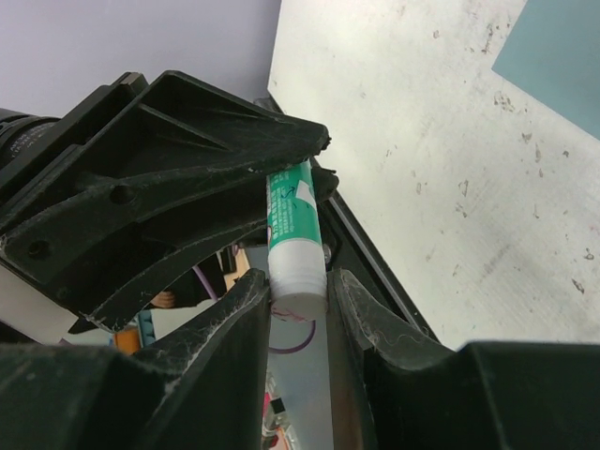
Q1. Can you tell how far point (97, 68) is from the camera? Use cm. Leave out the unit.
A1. 66.0

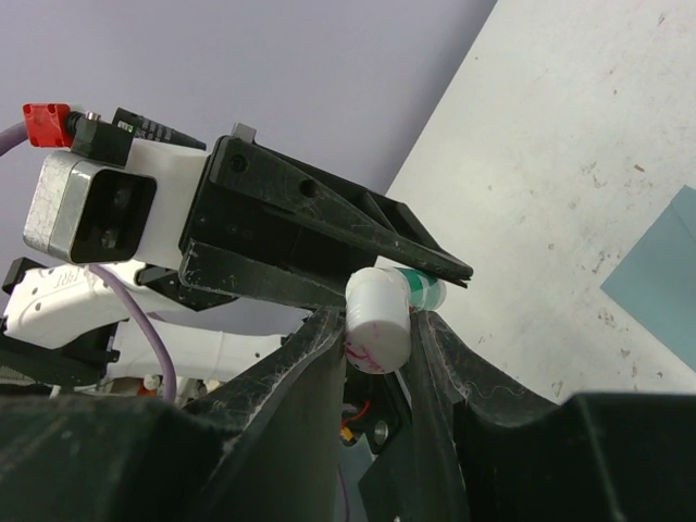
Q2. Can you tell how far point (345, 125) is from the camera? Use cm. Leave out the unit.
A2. 77.2

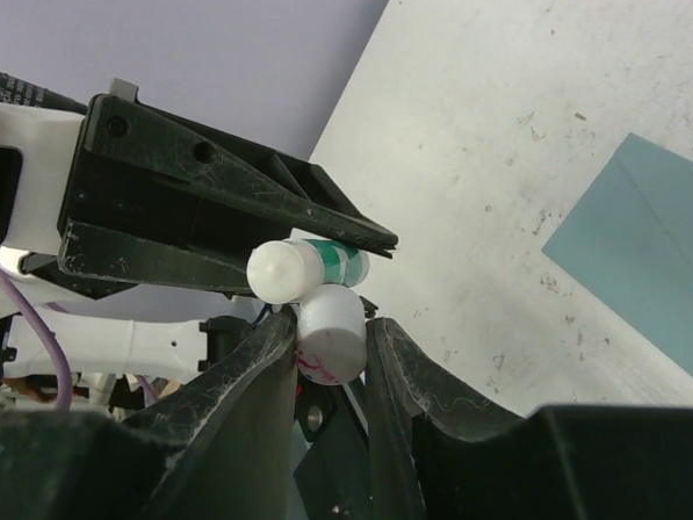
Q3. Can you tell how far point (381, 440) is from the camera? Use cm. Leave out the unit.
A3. 10.2

